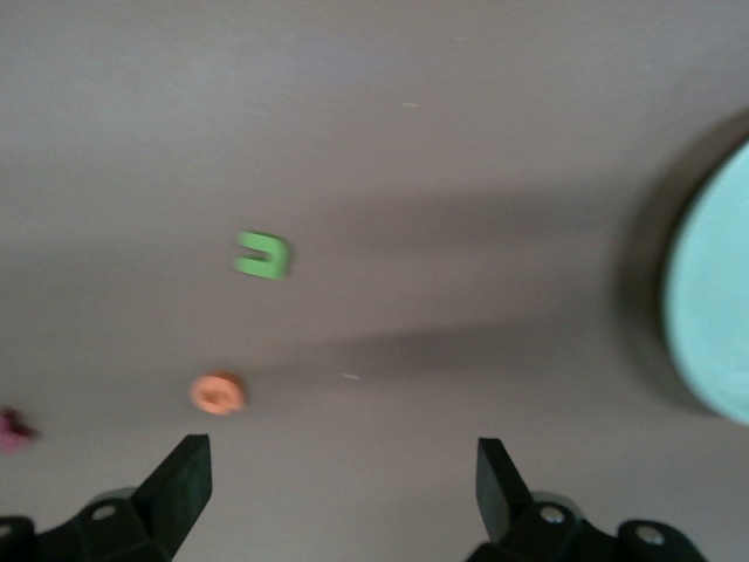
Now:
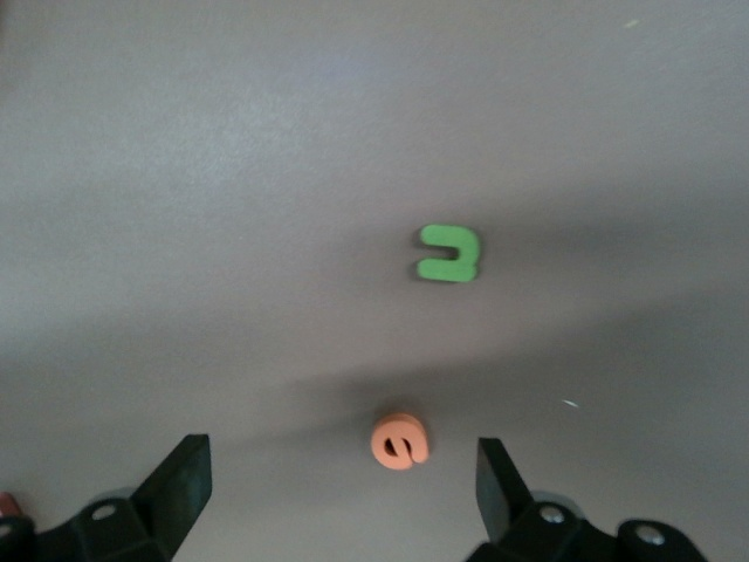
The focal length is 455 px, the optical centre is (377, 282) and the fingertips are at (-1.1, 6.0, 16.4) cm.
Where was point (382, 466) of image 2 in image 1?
[201, 409]
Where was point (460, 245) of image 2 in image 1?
[270, 251]
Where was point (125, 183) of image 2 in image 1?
out of view
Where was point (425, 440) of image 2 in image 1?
[240, 396]
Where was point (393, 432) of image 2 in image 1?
[212, 386]
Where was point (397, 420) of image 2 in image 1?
[217, 378]
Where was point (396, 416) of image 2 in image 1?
[217, 374]
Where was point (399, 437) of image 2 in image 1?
[217, 391]
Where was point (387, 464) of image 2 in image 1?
[206, 408]
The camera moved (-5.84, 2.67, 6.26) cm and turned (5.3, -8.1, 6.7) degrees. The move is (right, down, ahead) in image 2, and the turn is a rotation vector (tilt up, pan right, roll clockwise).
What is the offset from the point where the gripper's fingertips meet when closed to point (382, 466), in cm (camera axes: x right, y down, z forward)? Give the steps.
Match in image 1: (201, 409)
Lens distortion: small
Corrected for the turn = (201, 409) rotated by (-5.3, 8.1, -6.7) degrees = (285, 465)
Parallax in x = 285 - 382 = -97 px
Pixels from centre = 285 - 377 = -92 px
Depth = (focal length * move right - pixels from centre * move ahead) / parallax = (455 * (-5.84) - (-92) * 6.26) / (-97) = (-2657.2 - (-575.92)) / (-97) = -2081.28 / (-97) = 21.5 cm
Right of the camera = (x - centre x) * depth / focal length = (382 - 377) * 21.5 / 455 = 0.2 cm
Down from the camera = (y - centre y) * depth / focal length = (466 - 282) * 21.5 / 455 = 8.7 cm
Offset = (right, down, depth) - fingertips = (0.2, 8.7, 21.5) - (-1.1, 6.0, 16.4) = (1.3, 2.7, 5.1) cm
Is that point where the fingertips would close? no
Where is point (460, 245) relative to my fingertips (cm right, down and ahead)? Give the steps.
Match in image 1: (270, 251)
Lens distortion: small
Corrected for the turn = (270, 251) rotated by (-5.3, 8.1, -6.7) degrees = (336, 302)
Parallax in x = 336 - 460 = -124 px
Pixels from centre = 336 - 377 = -41 px
Depth = (focal length * move right - pixels from centre * move ahead) / parallax = (455 * (-5.84) - (-41) * 6.26) / (-124) = (-2657.2 - (-256.66)) / (-124) = -2400.54 / (-124) = 19.4 cm
Right of the camera = (x - centre x) * depth / focal length = (460 - 377) * 19.4 / 455 = 3.5 cm
Down from the camera = (y - centre y) * depth / focal length = (245 - 282) * 19.4 / 455 = -1.6 cm
Offset = (right, down, depth) - fingertips = (3.5, -1.6, 19.4) - (-1.1, 6.0, 16.4) = (4.6, -7.6, 3.0) cm
Is that point where the fingertips would close? no
